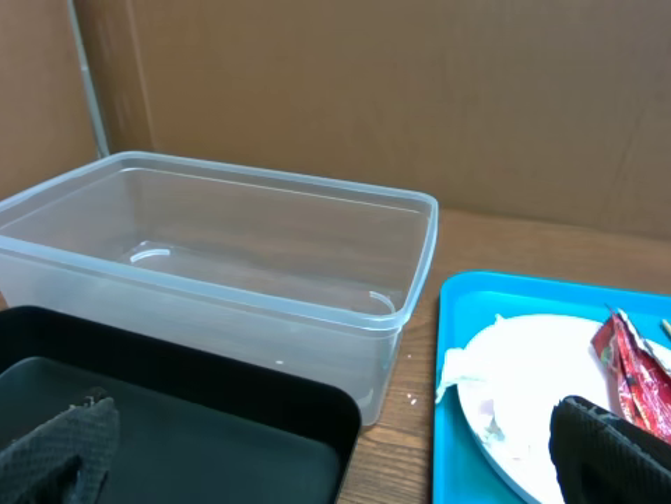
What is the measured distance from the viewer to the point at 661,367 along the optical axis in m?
0.306

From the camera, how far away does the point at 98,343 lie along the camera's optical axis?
31.0cm

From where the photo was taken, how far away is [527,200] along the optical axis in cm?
57.6

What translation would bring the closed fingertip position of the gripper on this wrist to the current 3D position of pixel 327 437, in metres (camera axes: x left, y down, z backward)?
(0.004, 0.079, -0.182)

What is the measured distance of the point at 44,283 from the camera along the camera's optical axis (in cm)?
30.8

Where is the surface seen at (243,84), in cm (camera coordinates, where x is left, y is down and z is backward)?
(12.5, -22.8, -61.9)

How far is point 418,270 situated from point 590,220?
1.301 feet

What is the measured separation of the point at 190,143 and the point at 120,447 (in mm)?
519

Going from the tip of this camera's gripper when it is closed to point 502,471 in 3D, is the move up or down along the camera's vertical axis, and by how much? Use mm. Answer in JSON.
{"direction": "down", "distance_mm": 88}

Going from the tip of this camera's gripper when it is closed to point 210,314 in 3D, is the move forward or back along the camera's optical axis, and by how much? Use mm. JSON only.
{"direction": "forward", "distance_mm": 177}

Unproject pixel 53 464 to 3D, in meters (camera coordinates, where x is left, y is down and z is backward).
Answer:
(0.046, 0.035, -0.074)

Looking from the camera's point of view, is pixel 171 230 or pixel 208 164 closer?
pixel 208 164

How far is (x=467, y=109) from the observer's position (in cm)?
54.3

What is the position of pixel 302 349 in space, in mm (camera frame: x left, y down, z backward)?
(19, 57, -265)

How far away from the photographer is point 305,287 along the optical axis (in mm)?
430

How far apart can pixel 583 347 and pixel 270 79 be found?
484mm

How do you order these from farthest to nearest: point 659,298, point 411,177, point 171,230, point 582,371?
point 411,177
point 171,230
point 659,298
point 582,371

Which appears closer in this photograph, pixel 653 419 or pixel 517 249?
pixel 653 419

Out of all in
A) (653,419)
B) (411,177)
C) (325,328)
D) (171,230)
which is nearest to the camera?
(325,328)

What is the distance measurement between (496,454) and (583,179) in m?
0.407

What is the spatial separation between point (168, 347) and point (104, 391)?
0.066m

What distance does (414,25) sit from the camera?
1.692 feet

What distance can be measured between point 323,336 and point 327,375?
1.29 inches

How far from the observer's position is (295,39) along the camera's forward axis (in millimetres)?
566

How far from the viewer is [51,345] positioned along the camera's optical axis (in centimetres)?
32.7

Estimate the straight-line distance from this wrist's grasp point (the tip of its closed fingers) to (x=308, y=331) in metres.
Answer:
0.160

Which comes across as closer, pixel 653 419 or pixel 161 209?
pixel 653 419
